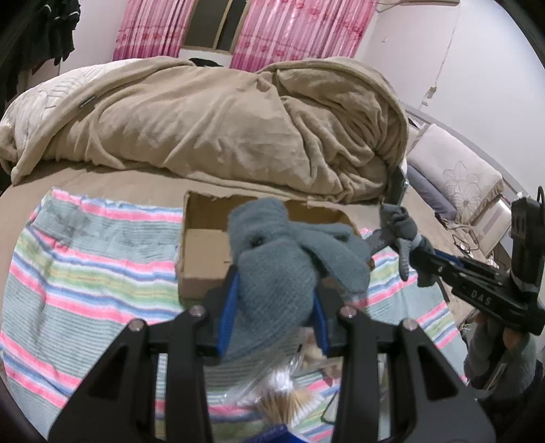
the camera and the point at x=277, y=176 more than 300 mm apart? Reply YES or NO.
YES
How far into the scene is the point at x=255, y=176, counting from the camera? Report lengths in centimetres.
47.0 cm
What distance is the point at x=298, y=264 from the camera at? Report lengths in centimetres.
10.6 cm
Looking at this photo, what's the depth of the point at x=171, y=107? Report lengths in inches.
14.3 in
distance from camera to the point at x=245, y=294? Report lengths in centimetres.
10.1 cm
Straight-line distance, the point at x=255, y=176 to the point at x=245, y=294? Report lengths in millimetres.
395 mm
